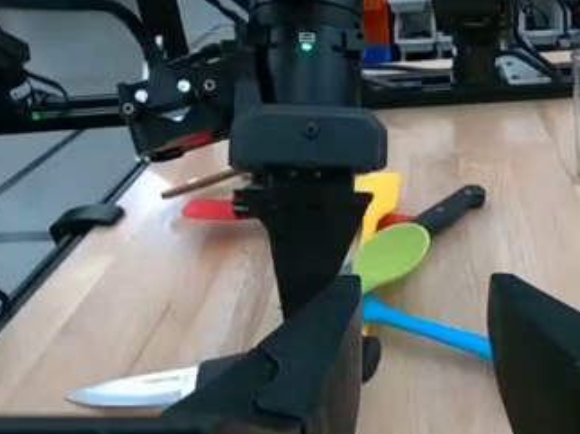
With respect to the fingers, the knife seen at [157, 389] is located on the left.
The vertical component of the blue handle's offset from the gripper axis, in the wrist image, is five inches down.
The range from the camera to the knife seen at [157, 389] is thirteen inches.
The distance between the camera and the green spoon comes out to fifteen inches.
